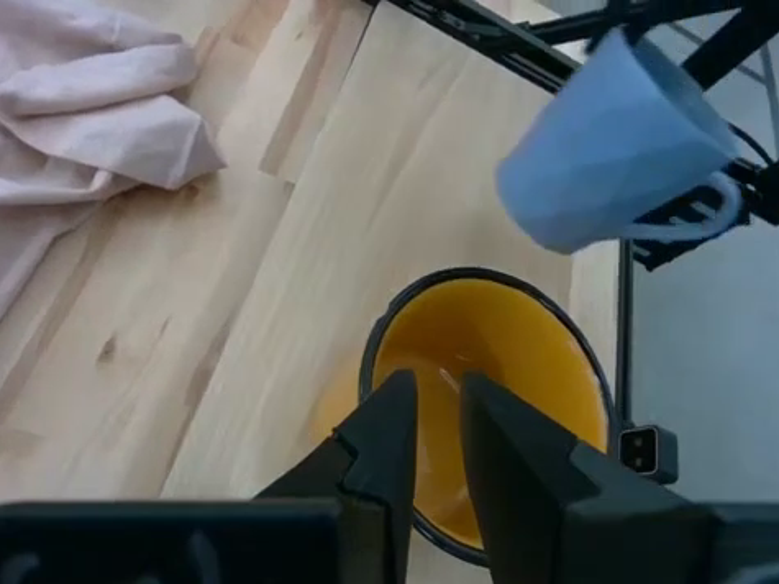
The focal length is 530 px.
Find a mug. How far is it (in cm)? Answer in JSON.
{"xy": [628, 141], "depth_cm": 25.1}
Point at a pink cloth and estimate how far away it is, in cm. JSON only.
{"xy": [23, 120], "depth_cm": 38.6}
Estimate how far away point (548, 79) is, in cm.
68.3
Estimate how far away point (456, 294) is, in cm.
22.3
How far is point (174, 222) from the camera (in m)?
0.434
